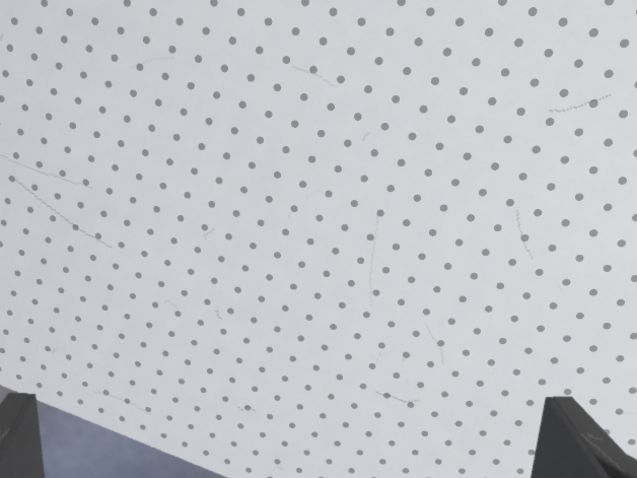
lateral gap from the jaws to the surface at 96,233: 7.4 centimeters to the left
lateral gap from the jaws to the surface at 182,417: 3.9 centimeters to the left
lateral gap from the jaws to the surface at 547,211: 10.5 centimeters to the right
